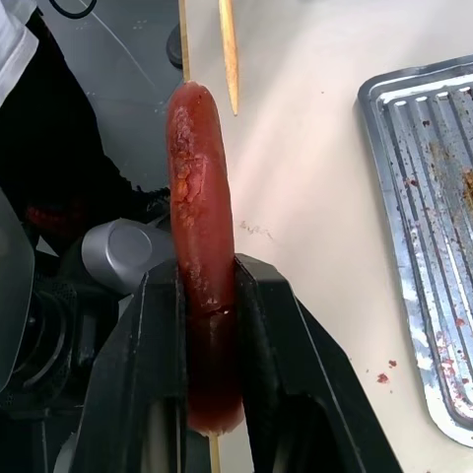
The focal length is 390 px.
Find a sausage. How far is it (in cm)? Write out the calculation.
Pixel: (201, 219)
Edges: (192, 82), (216, 434)
Apparent size = sqrt((216 - 192)**2 + (434 - 82)**2) = 353 px
True size ~ 8.3 cm
Depth = focal length * true size / apparent size = 390 * 8.3 / 353 = 9.2 cm
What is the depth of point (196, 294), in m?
0.081
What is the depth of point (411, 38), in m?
0.285
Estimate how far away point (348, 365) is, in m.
0.062
